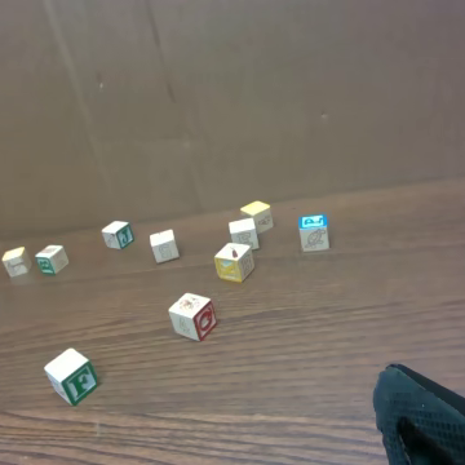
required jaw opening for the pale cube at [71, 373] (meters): 0.035
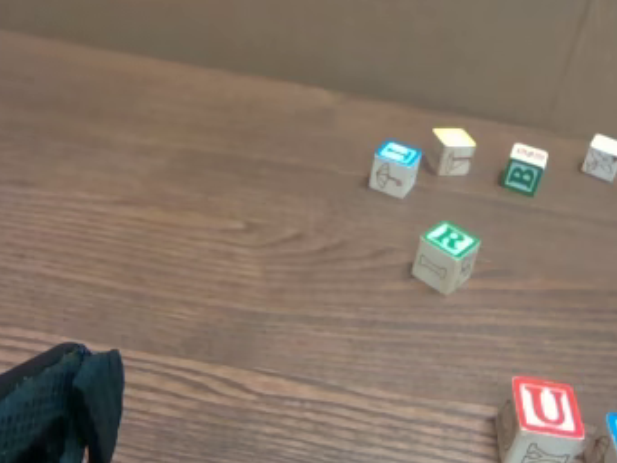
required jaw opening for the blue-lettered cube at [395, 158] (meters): 0.035
